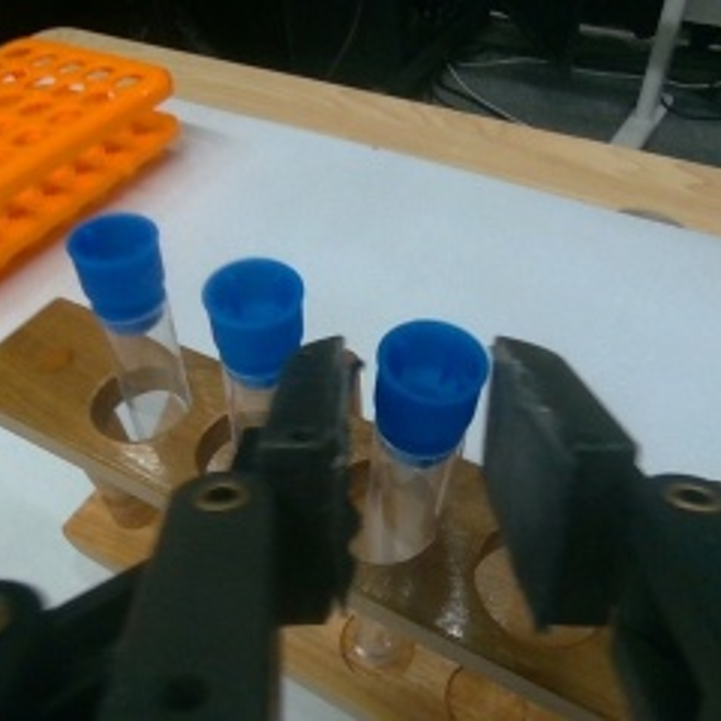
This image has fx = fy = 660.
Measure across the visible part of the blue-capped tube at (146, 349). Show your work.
Physical span ≈ 4.5 cm
Endpoints: (105, 218), (170, 424)
Apparent span = √((170 - 105)² + (424 - 218)²) = 216 px
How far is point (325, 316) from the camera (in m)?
0.283
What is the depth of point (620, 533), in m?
0.071
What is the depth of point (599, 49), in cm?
189.1
